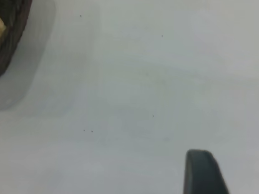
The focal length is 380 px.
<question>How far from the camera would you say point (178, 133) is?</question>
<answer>I'd estimate 18.5 inches.</answer>
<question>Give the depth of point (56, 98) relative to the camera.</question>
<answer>Depth: 18.7 inches.</answer>
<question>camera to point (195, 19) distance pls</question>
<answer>It's about 22.0 inches away.</answer>
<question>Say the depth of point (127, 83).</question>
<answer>19.6 inches, roughly.</answer>
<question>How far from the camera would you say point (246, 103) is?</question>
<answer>About 19.7 inches from the camera.</answer>
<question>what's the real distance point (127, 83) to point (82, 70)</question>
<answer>Around 2.4 inches, point to point.</answer>
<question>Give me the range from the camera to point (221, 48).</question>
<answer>It's roughly 21.2 inches from the lens.</answer>
